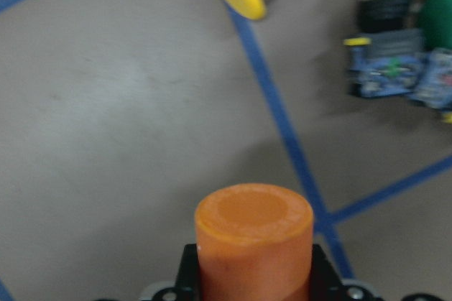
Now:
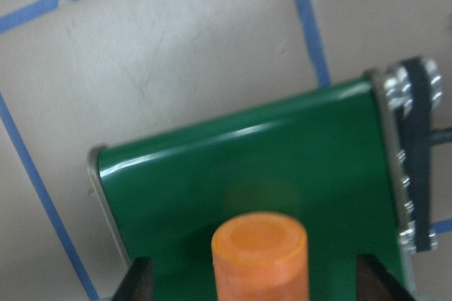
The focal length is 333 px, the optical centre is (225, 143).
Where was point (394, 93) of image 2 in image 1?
out of view
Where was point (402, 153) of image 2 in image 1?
out of view
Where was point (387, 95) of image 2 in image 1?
out of view
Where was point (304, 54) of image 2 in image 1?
out of view
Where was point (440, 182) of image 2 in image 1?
out of view
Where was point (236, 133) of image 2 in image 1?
out of view
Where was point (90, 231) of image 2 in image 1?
out of view
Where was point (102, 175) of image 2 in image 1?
out of view
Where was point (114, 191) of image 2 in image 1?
out of view
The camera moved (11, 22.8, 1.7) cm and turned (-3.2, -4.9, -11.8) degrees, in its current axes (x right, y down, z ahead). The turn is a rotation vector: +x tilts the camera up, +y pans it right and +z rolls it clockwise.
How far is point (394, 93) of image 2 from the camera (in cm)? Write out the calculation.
Same point in image 1: out of view, so can't triangulate
Estimated depth: about 15.7 cm
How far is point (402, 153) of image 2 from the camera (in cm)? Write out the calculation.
Same point in image 1: out of view, so can't triangulate
Estimated depth: about 17.1 cm
